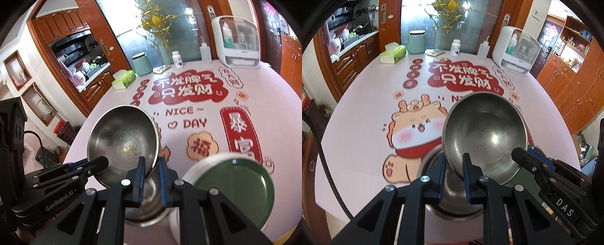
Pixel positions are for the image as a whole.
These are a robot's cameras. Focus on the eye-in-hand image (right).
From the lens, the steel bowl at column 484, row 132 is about 14.9 cm away.
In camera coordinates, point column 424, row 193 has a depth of 6.8 cm.
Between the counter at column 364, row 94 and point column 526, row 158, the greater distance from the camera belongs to the counter at column 364, row 94.
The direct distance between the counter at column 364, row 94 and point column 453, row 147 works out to 41.0 cm.
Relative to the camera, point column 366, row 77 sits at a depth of 38.5 cm.
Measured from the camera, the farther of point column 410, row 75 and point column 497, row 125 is point column 410, row 75.
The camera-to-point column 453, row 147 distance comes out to 13.3 cm.
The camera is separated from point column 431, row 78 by 42.3 cm.
